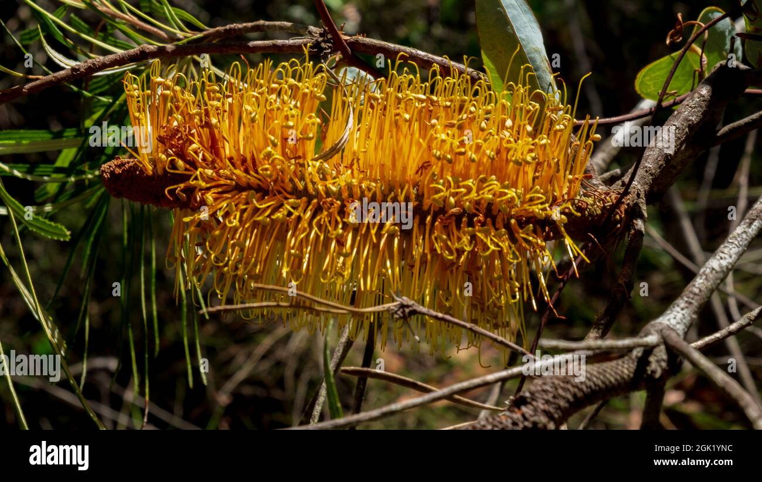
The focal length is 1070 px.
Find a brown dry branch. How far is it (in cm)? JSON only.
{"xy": [411, 385], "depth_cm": 38.6}
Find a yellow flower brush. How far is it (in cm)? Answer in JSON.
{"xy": [361, 190], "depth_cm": 38.3}
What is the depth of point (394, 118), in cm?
38.8
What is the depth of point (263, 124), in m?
0.391
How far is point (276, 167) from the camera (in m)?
0.386
